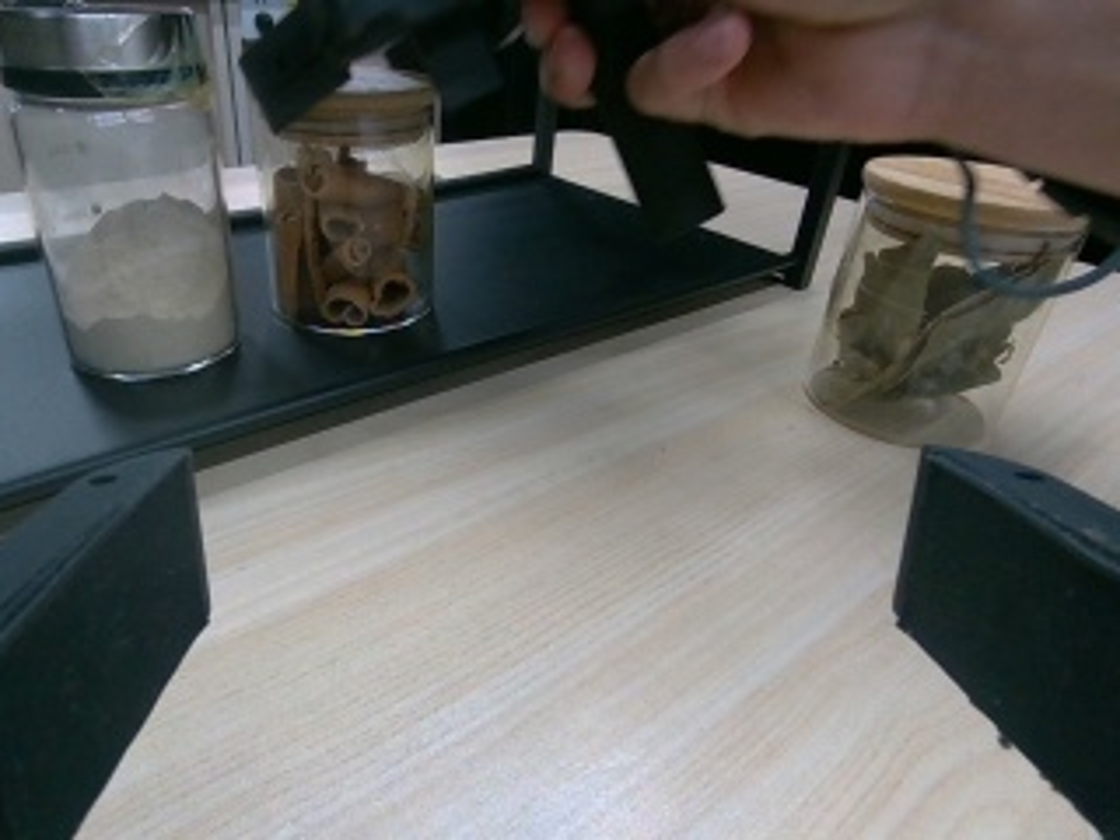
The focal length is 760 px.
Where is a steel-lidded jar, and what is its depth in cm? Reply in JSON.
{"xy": [99, 61], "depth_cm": 21.3}
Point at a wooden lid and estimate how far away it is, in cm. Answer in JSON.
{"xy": [915, 183], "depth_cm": 24.4}
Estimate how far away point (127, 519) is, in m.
0.077
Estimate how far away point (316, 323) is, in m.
0.315
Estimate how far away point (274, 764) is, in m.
0.155
